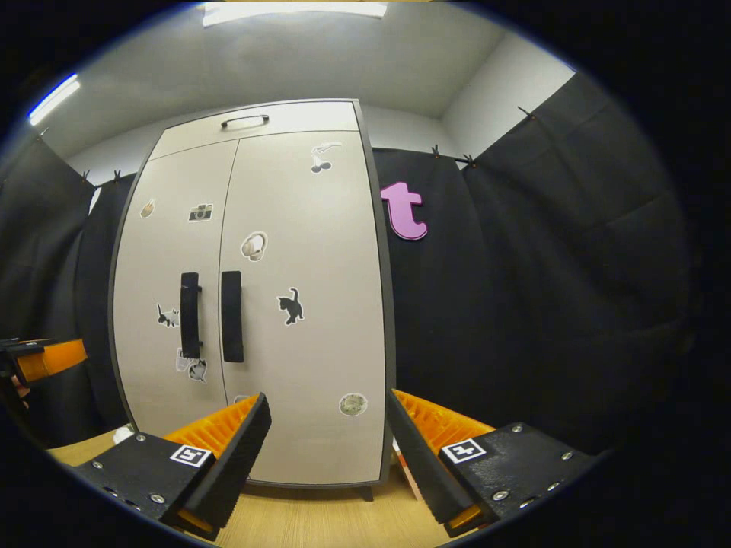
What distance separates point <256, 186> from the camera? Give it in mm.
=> 368
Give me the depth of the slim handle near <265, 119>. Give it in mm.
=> 416
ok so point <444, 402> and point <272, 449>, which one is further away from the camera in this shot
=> point <444, 402>
